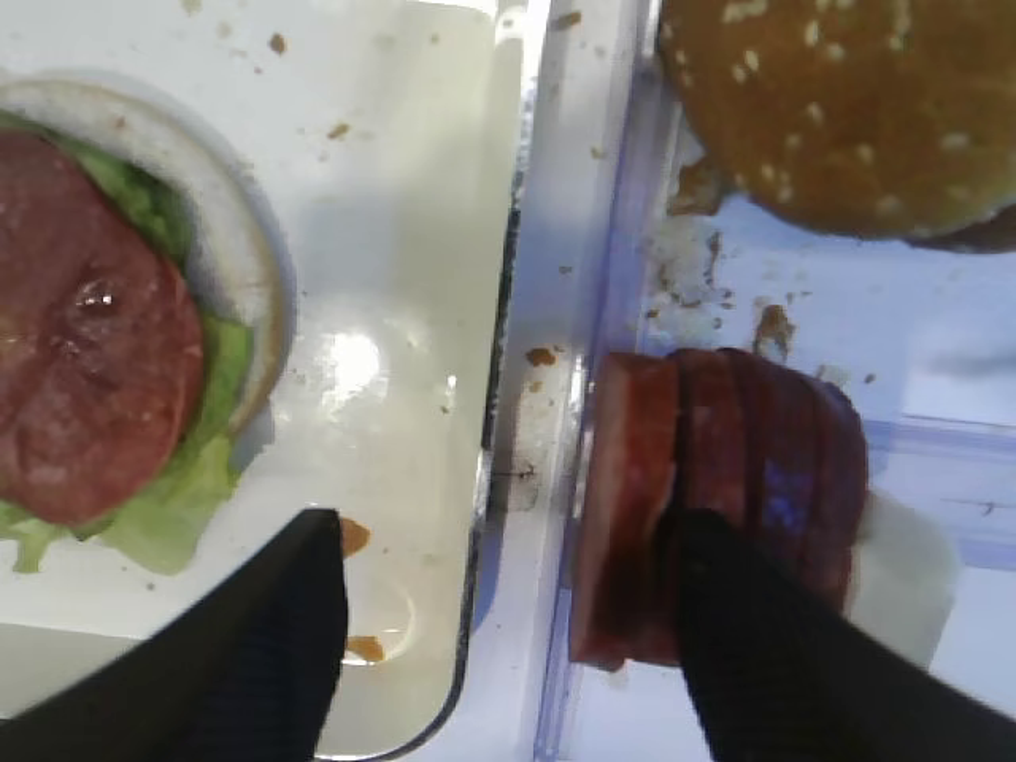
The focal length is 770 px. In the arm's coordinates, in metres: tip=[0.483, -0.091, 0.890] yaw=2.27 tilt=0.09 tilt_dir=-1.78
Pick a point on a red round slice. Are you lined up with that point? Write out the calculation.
Red round slice: pixel (100, 324)
Going straight down, the gripper lands at: (526, 398)
Offset right in the image: about -0.085 m
Offset up in the image: about 0.025 m
Image right, in the arm's axes = (cos(yaw), sin(yaw)) = (cos(2.27), sin(2.27)) = (-0.644, 0.765)
Image up, in the arm's axes = (-sin(yaw), cos(yaw)) = (-0.765, -0.644)
Move = offset right * image right + offset up * image up = -0.085 * (-0.644, 0.765) + 0.025 * (-0.765, -0.644) = (0.036, -0.081) m
Target = tip + move = (0.483, -0.091) + (0.036, -0.081) = (0.519, -0.172) m
Length of the move = sqrt(0.036^2 + (-0.081)^2) = 0.089 m
Lined up (within 0.02 m)? 0.089 >= 0.02, so no
